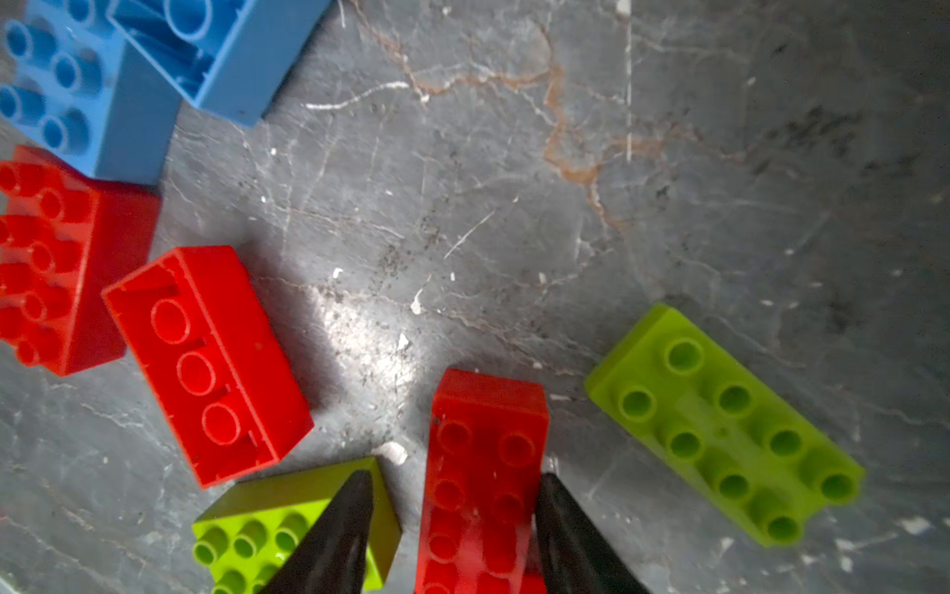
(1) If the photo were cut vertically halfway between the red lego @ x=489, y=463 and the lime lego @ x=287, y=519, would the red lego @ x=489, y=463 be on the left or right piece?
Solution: right
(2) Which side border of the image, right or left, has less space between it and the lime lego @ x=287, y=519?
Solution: left
